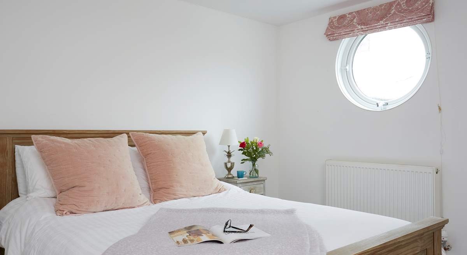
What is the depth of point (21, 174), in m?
2.39
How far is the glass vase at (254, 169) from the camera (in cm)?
364.6
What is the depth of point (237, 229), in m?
1.61
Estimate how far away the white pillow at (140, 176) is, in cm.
261.9
